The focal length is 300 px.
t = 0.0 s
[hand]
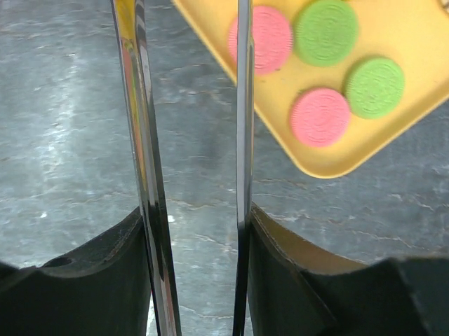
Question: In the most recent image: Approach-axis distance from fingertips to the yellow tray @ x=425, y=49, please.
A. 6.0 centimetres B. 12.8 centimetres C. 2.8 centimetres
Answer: B

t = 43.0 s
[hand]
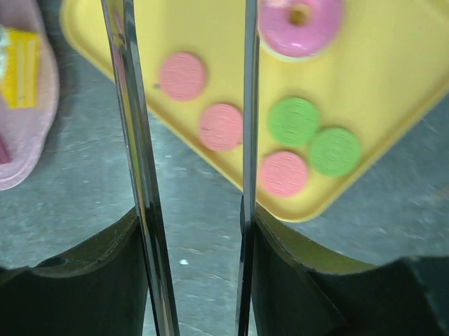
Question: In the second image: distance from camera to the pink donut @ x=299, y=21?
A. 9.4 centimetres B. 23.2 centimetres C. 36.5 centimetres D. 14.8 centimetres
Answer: B

